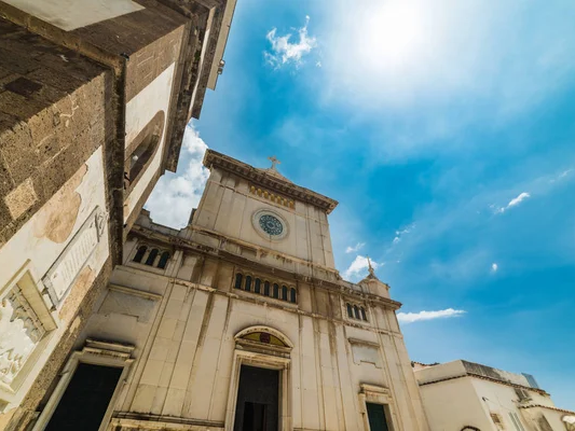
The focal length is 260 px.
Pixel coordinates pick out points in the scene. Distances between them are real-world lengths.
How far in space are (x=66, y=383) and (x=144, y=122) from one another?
7292 millimetres

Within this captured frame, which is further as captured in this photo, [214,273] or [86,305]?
[214,273]

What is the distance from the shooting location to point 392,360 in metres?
12.5

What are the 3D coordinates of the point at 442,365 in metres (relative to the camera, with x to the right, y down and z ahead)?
(9.83, 9.63, 16.92)

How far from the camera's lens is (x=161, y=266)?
9.95 m

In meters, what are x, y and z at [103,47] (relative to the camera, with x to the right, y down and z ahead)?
(-2.86, -2.59, 3.79)

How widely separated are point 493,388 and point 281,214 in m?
15.9

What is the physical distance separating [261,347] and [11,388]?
24.0ft

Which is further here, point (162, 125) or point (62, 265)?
point (162, 125)

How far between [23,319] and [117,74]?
13.0ft

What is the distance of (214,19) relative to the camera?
9654mm

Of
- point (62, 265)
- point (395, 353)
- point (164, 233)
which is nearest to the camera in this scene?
point (62, 265)

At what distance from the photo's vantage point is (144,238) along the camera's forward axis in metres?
10.1

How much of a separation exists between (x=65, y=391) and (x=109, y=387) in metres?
1.03

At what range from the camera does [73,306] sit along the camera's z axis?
518 cm

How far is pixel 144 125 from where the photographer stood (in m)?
6.00

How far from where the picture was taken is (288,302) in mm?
11845

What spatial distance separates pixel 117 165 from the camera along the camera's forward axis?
503cm

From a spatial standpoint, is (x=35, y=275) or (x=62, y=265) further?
(x=62, y=265)

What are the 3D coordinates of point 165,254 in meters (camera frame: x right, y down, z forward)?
(-5.12, 1.65, 10.36)

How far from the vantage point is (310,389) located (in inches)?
388

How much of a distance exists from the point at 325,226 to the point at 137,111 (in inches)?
531

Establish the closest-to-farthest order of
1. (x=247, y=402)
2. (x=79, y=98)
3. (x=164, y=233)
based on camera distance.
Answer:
(x=79, y=98)
(x=247, y=402)
(x=164, y=233)
